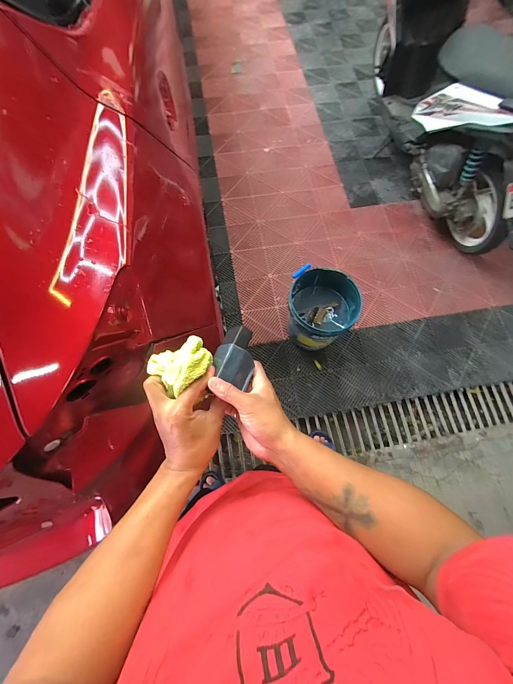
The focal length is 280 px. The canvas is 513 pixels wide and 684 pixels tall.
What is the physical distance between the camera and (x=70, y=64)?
0.476 meters

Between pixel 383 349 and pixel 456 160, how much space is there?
103.2 cm

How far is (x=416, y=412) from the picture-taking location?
4.726ft

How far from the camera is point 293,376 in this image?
1.451 m

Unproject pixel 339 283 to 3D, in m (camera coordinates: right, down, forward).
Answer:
(0.383, -0.269, 1.280)

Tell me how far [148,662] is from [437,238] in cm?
222.3

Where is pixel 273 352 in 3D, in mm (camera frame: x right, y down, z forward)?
(91, 59, 1499)

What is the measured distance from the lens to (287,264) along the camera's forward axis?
167.2 cm

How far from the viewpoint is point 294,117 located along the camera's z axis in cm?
209.6

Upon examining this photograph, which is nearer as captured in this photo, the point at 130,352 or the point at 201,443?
the point at 201,443

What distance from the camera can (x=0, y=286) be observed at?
36.1 centimetres

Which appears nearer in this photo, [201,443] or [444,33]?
[201,443]

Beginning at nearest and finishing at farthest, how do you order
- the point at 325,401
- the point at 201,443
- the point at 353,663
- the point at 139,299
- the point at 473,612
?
the point at 353,663, the point at 473,612, the point at 201,443, the point at 139,299, the point at 325,401

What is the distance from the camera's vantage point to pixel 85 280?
419 mm

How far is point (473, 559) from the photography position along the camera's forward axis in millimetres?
274

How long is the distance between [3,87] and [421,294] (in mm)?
1816

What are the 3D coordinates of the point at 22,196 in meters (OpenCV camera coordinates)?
(-0.323, -0.202, 0.386)

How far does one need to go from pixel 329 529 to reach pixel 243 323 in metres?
1.261

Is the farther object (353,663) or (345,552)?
(345,552)

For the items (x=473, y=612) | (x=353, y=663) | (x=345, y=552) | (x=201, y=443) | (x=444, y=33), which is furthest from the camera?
(x=444, y=33)

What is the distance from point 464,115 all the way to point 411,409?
1412 millimetres

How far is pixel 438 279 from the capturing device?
1667 millimetres

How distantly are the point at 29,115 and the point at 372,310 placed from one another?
1.547m
